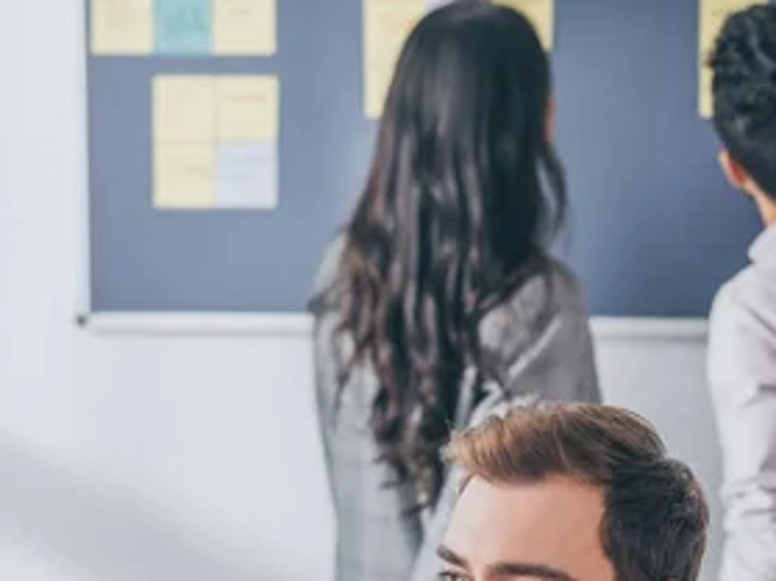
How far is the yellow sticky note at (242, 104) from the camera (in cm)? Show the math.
Endpoints: (247, 75), (247, 141)
Real span ≈ 9.4 cm
Apparent span = 141 - 75 = 66 px
Focal length ≈ 2480 px
Distance from the camera = focal length × real span / apparent span = 2480 × 9.4 / 66 = 353.2 cm
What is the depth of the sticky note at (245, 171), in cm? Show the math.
Endpoints: (245, 141), (245, 209)
Real span ≈ 9.7 cm
Apparent span = 209 - 141 = 68 px
Distance from the camera = focal length × real span / apparent span = 2480 × 9.7 / 68 = 353.8 cm
